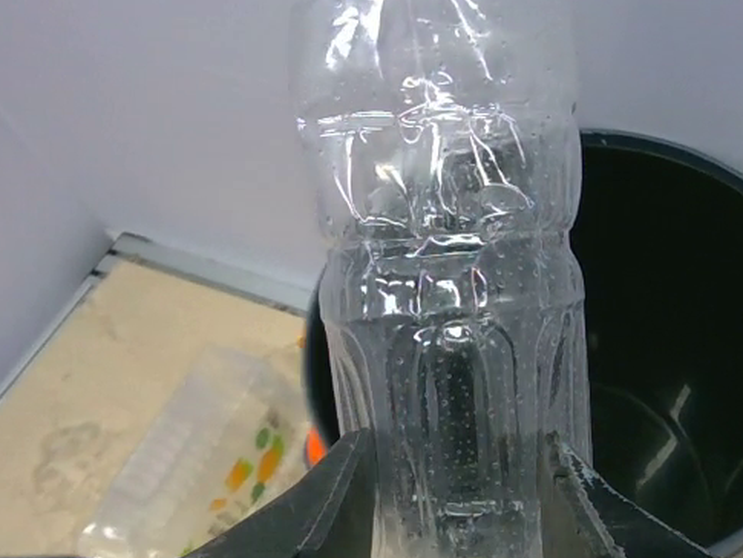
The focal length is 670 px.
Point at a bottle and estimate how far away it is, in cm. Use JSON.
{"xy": [432, 72], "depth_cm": 14.2}
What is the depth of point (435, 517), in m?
0.144
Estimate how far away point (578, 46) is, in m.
0.314
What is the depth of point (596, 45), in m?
0.309
